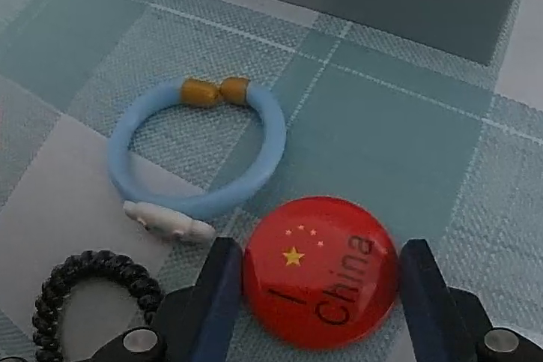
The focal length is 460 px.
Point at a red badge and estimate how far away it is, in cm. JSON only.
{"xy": [320, 272], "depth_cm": 11.4}
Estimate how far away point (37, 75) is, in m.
0.17
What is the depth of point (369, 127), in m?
0.15
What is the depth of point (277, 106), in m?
0.14
